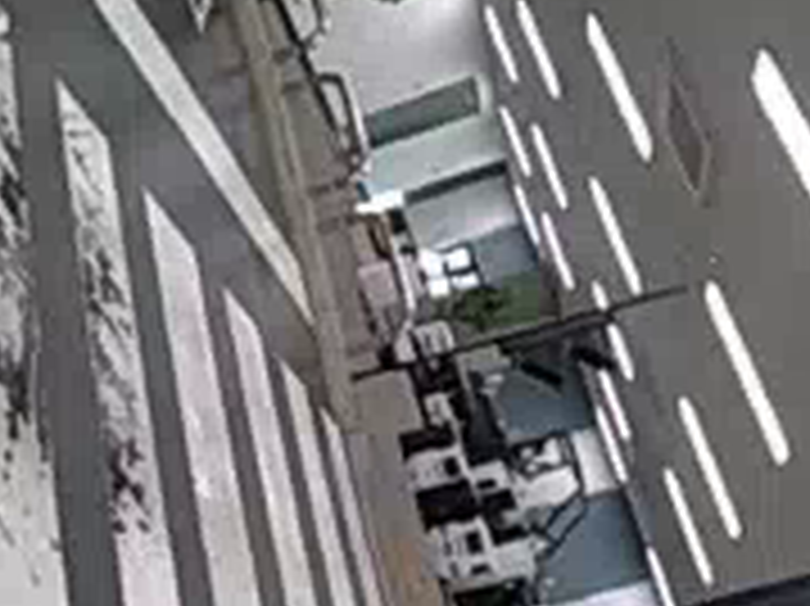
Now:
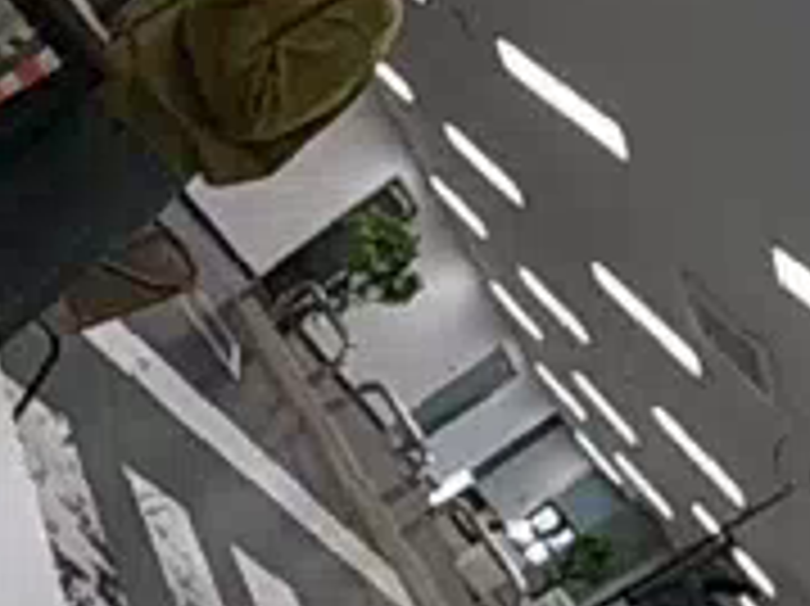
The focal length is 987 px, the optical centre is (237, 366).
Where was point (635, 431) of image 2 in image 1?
[568, 198]
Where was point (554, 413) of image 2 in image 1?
[501, 159]
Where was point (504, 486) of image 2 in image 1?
[429, 216]
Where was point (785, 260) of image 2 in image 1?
[767, 66]
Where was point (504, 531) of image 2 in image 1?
[414, 257]
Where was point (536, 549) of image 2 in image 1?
[438, 283]
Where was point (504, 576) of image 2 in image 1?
[398, 296]
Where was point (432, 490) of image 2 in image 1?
[360, 199]
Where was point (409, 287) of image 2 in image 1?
out of view
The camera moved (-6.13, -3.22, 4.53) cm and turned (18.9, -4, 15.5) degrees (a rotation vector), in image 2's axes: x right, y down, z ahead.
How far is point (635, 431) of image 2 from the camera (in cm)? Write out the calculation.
Same point in image 1: (568, 198)
Lens distortion: small
Corrected for the turn = (568, 198) rotated by (-18.9, 4, -15.5) degrees = (626, 429)
Shift in x = 626 - 635 = -9 px, too small to triangulate
Estimated depth ≈ 616.4 cm
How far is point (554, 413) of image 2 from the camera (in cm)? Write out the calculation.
Same point in image 1: (501, 159)
Lens distortion: small
Corrected for the turn = (501, 159) rotated by (-18.9, 4, -15.5) degrees = (547, 411)
Shift in x = 547 - 554 = -7 px, too small to triangulate
Estimated depth ≈ 612.3 cm
